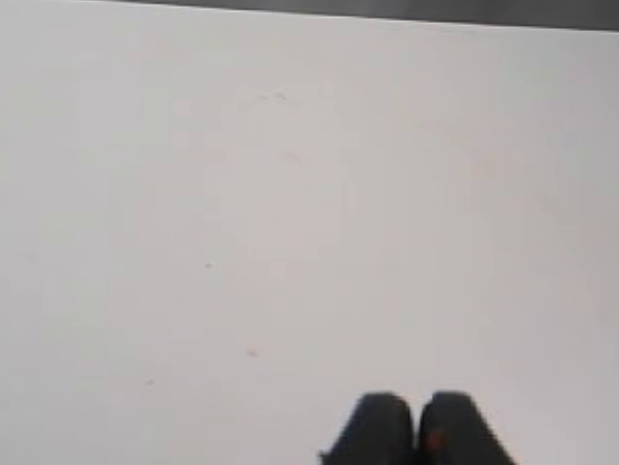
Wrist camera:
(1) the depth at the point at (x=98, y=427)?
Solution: ~36.2 cm
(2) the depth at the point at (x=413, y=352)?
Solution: ~40.3 cm
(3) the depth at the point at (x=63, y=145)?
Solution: ~52.7 cm
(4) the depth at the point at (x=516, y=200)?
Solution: ~50.5 cm
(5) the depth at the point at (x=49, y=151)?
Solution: ~52.0 cm
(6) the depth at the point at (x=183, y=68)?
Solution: ~61.1 cm
